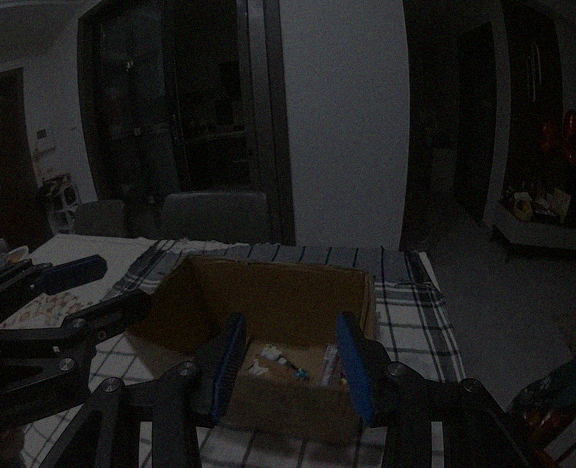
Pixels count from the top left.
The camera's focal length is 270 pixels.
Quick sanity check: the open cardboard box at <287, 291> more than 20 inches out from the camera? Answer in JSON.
{"estimate": false}
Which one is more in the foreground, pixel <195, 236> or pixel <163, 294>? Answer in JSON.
{"estimate": "pixel <163, 294>"}
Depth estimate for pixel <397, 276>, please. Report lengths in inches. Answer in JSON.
{"estimate_in": 19.7}
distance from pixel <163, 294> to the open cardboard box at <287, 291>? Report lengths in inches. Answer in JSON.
{"estimate_in": 5.9}
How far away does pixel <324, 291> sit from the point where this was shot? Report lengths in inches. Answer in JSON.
{"estimate_in": 11.8}
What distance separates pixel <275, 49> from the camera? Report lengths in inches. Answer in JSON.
{"estimate_in": 41.7}
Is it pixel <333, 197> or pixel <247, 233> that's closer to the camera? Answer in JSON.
{"estimate": "pixel <247, 233>"}
